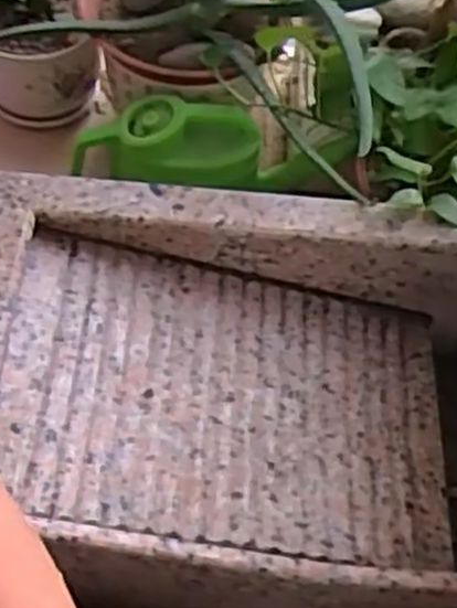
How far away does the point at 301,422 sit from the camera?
2.586ft

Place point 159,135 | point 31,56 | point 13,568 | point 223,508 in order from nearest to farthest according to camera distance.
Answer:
point 13,568
point 223,508
point 159,135
point 31,56

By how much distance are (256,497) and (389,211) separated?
28.6 cm

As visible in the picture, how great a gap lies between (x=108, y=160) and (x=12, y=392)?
343 mm

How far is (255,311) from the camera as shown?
833mm

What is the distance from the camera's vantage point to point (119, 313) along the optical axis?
0.784m

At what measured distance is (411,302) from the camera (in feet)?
2.882

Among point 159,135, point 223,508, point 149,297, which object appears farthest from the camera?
point 159,135

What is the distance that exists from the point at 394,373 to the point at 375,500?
0.435ft

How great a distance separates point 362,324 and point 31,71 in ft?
1.684

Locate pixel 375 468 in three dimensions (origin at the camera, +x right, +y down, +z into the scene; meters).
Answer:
(0.133, 0.147, 0.790)

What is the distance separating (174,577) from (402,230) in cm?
36.0

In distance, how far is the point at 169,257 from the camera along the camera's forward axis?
825 millimetres

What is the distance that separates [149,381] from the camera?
0.761 m

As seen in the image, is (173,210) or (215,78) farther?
(215,78)

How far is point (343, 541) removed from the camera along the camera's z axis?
0.743 metres

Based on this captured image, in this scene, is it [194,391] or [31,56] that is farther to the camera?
[31,56]

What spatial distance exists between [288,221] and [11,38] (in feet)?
1.458

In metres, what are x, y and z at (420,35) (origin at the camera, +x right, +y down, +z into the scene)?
(0.232, -0.324, 1.021)

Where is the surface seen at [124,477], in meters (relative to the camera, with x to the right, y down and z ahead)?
(-0.084, 0.138, 0.710)

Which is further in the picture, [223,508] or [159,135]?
[159,135]

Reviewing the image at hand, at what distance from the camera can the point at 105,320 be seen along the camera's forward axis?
77.6cm

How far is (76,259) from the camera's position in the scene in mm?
800
